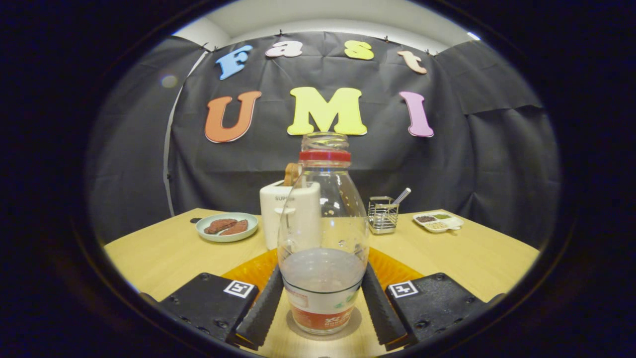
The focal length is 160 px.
Estimate the true distance between the spot at column 257, row 137 and the spot at column 292, row 77. Answer in millimetres.
Answer: 388 millimeters
Distance of the spot at column 292, row 77 from the lens in millimetres?
Answer: 618 millimeters
what depth is the spot at column 392, row 127 at
Answer in millimetres.
Answer: 622 millimeters
Could you figure out which of the spot at column 319, row 278 and the spot at column 382, row 222 is farther away?
Answer: The spot at column 382, row 222
depth from camera for the spot at column 365, row 120
Answer in millimetres.
Answer: 624 millimeters
